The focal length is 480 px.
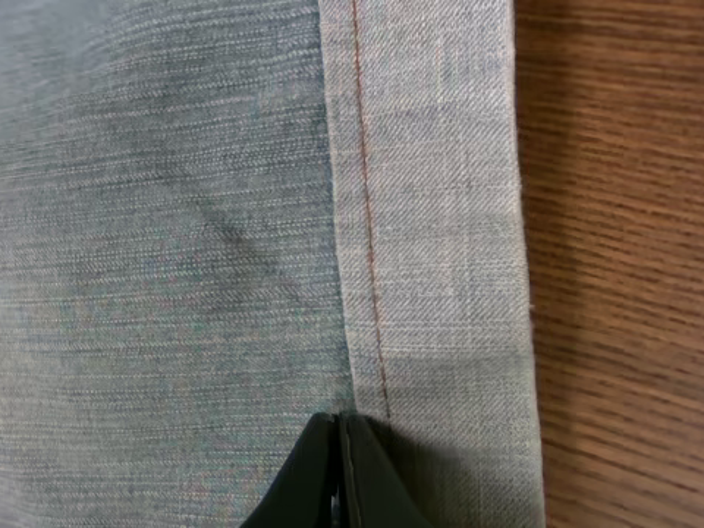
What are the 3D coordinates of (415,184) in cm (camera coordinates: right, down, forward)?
(1.2, -1.6, 9.4)

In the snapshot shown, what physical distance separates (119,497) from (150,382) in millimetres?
30

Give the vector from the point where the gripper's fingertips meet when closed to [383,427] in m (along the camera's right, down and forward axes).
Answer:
(0.009, -0.002, 0.001)

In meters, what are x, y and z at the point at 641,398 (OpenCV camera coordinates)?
(0.052, 0.024, 0.087)

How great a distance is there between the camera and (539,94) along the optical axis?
92mm

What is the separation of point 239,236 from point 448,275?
46 mm

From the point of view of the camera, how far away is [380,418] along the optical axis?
9.6 centimetres

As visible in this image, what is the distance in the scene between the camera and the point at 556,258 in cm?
9.1

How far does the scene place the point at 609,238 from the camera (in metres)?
0.089

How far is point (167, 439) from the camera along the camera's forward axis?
110 mm

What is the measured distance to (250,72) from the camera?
0.341 feet

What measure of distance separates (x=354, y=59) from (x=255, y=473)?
3.59 inches

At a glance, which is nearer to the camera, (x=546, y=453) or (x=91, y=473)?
(x=546, y=453)

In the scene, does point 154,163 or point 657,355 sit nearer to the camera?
point 657,355

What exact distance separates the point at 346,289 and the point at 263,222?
2.4 centimetres

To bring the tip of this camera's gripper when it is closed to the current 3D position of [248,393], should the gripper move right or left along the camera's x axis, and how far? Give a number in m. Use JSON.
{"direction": "left", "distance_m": 0.020}

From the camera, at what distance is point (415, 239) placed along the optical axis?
94 millimetres

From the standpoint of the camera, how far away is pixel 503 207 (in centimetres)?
8.9

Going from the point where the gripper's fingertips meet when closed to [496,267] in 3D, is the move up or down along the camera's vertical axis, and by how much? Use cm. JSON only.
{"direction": "up", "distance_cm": 3.4}

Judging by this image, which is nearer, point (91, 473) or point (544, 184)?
point (544, 184)

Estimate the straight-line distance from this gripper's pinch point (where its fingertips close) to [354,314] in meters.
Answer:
0.025

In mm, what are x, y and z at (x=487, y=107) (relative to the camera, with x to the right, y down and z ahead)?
(25, -29, 90)

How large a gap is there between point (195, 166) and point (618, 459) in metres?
0.104

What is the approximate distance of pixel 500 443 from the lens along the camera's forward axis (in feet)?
0.296
